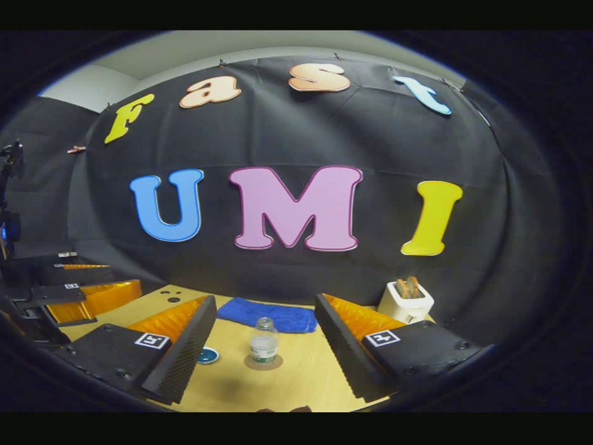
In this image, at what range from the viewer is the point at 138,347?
0.038 metres

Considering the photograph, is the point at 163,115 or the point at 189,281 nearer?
the point at 163,115

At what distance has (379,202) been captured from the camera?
0.530 metres

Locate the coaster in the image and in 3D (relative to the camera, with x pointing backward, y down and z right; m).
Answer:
(263, 362), at (-0.348, 0.411, -0.064)

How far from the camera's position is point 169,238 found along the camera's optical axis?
620mm

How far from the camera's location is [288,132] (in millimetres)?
488

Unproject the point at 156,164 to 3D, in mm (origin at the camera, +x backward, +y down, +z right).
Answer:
(-529, -269, -511)

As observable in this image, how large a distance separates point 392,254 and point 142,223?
3.051 ft

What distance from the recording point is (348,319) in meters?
0.101

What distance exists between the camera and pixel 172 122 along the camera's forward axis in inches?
19.13

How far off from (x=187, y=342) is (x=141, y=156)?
767 millimetres

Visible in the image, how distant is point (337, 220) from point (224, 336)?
0.552m

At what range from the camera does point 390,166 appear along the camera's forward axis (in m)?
0.490

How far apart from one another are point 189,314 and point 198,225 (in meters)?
0.592

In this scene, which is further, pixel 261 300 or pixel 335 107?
pixel 261 300

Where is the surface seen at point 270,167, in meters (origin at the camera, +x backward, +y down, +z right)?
(-0.528, -0.183, -0.069)

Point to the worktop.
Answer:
(300, 384)

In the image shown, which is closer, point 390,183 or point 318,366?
point 318,366

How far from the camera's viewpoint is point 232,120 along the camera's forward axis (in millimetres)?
484
